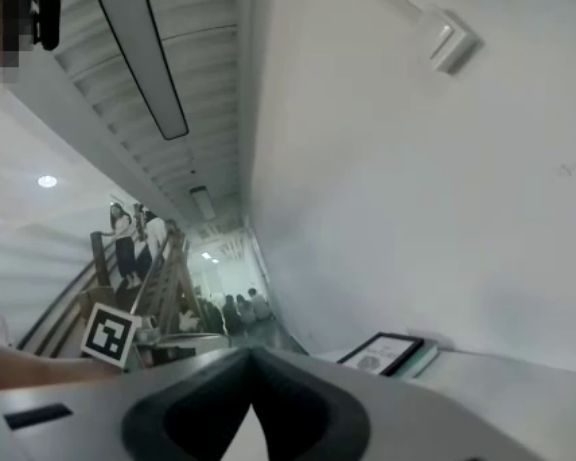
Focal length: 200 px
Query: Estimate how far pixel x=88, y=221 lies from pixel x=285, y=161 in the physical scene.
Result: 3752 millimeters
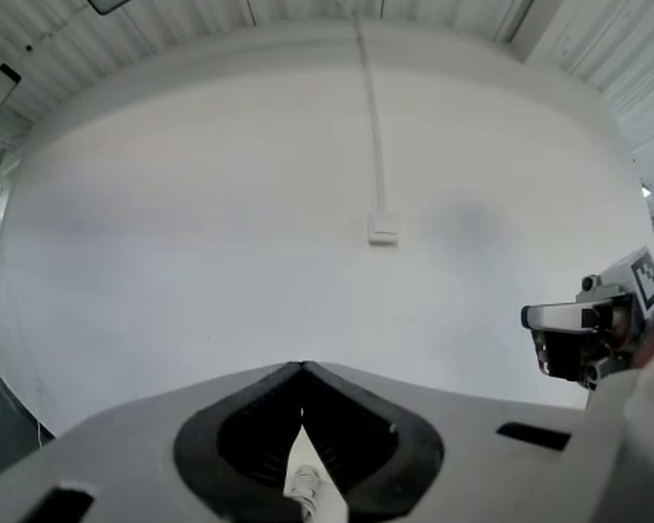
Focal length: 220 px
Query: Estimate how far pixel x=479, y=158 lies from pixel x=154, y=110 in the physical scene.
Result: 1496 millimeters
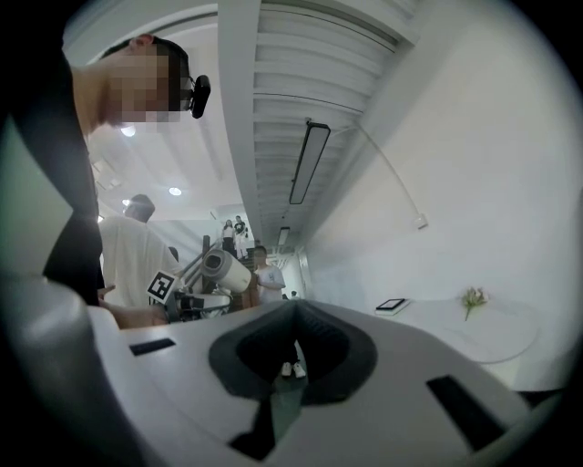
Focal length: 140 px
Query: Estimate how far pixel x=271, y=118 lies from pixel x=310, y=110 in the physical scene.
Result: 407 millimeters
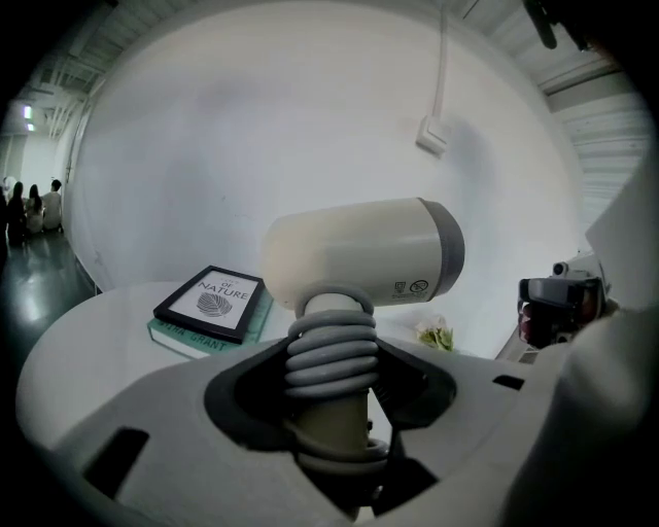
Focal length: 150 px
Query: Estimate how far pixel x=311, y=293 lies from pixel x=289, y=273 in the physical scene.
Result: 21 millimeters
